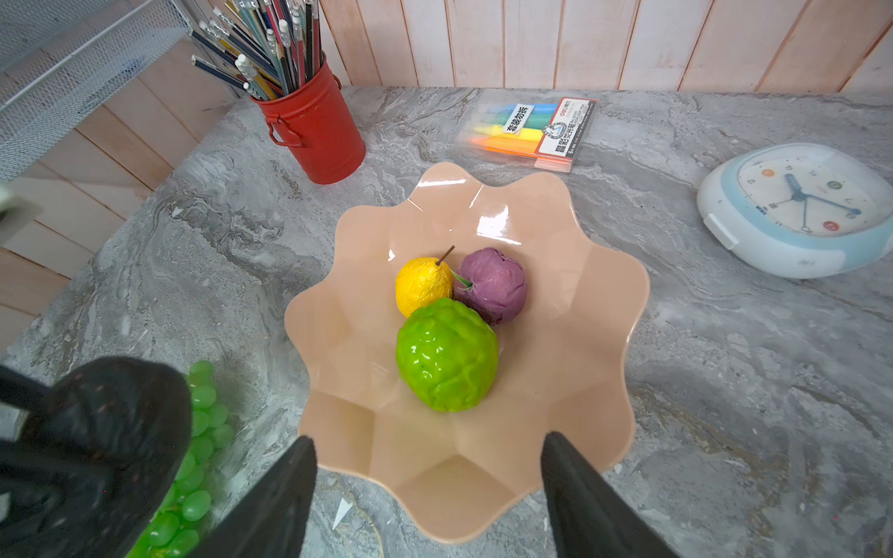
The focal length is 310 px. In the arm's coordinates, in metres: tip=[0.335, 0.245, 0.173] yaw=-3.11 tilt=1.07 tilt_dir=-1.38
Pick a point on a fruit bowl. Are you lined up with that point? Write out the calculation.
Fruit bowl: pixel (603, 299)
Where the gripper would land, going straight down: (473, 470)
Offset right in the picture ≈ 0.097 m
Offset up in the picture ≈ 0.091 m
Picture right, in the arm's axes = (cos(yaw), sin(yaw)) = (cos(-3.11), sin(-3.11)) = (-1.000, -0.032)
Picture up, in the arm's axes = (-sin(yaw), cos(yaw)) = (0.032, -1.000)
Move = offset right × picture right + offset up × picture up = 0.097 × (-1.000, -0.032) + 0.091 × (0.032, -1.000) = (-0.094, -0.094) m
Target = tip + move = (0.335, 0.245) + (-0.094, -0.094) = (0.241, 0.151) m
Length of the move = √((-0.094)² + (-0.094)²) = 0.133 m
Lined up (within 0.02 m)? 0.133 ≥ 0.02, so no
